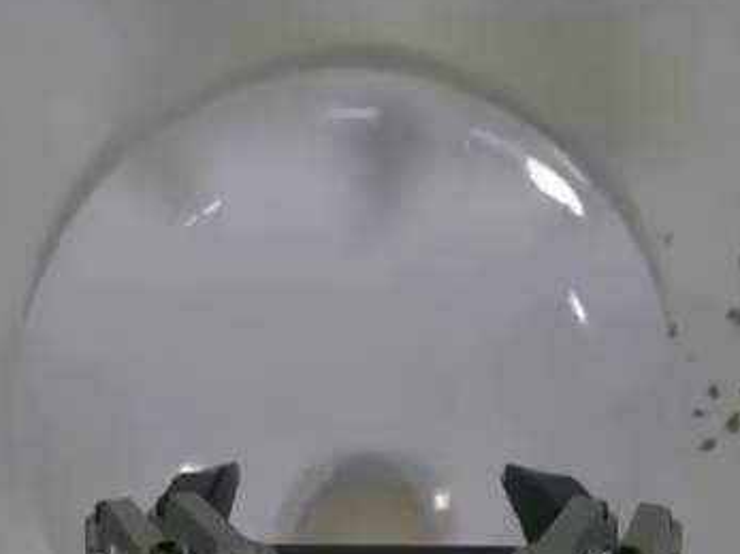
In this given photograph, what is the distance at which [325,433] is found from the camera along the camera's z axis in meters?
0.34

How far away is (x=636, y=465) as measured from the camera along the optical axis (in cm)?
35.9

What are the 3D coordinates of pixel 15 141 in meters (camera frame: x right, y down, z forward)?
(-0.175, -0.067, 0.341)

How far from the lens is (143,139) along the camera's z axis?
0.35 m

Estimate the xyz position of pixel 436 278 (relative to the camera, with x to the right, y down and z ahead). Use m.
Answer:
(0.033, 0.001, 0.355)

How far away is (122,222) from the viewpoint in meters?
0.32

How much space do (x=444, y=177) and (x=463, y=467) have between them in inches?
5.75

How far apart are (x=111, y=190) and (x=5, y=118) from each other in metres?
0.08

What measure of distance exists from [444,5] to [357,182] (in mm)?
106

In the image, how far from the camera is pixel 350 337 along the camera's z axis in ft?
1.15

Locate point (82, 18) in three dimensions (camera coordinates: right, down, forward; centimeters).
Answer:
(-14.4, -12.9, 34.9)

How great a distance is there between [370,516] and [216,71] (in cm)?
23.7

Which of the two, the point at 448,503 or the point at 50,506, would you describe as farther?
the point at 448,503

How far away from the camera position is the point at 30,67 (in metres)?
0.34

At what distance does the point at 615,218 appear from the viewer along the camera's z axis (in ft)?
1.16

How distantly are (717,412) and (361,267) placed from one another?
0.20 m

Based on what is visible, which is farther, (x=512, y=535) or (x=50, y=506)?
(x=512, y=535)

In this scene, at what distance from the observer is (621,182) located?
1.226 feet

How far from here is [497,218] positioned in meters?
0.36

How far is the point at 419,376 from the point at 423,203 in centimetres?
8.7
